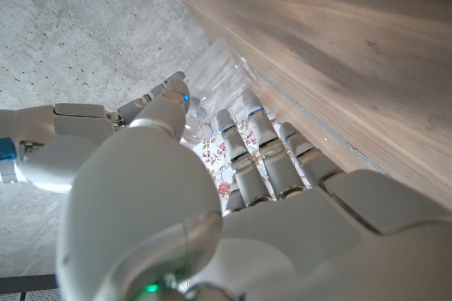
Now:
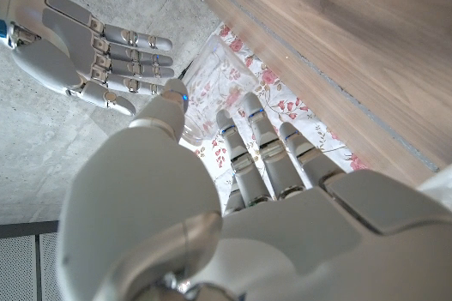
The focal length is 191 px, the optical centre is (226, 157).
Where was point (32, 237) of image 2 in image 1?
[17, 294]
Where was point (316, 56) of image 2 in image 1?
[385, 160]
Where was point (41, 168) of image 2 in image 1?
[43, 219]
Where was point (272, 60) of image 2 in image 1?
[300, 132]
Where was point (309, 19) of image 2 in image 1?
[388, 126]
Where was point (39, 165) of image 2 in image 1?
[41, 216]
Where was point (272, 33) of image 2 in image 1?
[309, 114]
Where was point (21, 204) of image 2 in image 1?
[14, 256]
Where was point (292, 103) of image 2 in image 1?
hidden
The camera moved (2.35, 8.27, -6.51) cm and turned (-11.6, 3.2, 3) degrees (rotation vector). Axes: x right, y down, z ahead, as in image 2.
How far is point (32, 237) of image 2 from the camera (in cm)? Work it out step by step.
Same point in image 1: (17, 294)
Lens distortion: small, but non-square pixels can throw off triangulation
Estimated depth ≈ 113.2 cm
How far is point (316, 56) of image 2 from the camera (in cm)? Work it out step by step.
Same point in image 1: (385, 160)
Lens distortion: small, but non-square pixels can throw off triangulation
Estimated depth ≈ 26.0 cm
